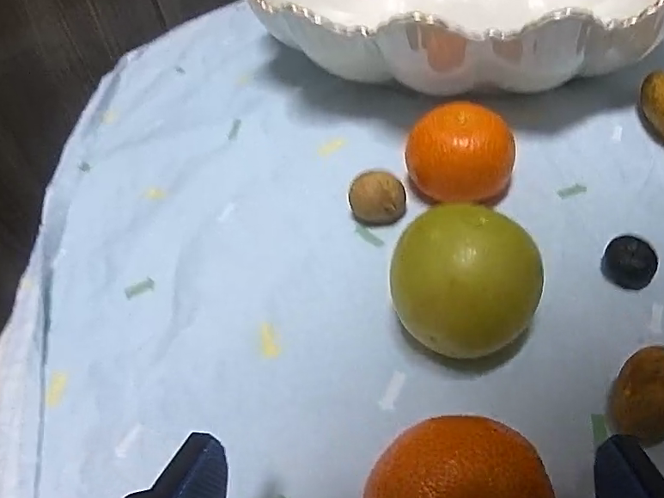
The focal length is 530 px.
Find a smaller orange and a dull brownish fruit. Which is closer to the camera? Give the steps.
Smaller orange: at (459, 150), depth ~ 19.8 cm
Dull brownish fruit: at (652, 393), depth ~ 13.7 cm
Depths: 13.7 < 19.8
Closer: dull brownish fruit
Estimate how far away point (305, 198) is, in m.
0.228
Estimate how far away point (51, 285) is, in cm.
21.0
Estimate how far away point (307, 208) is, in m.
0.224
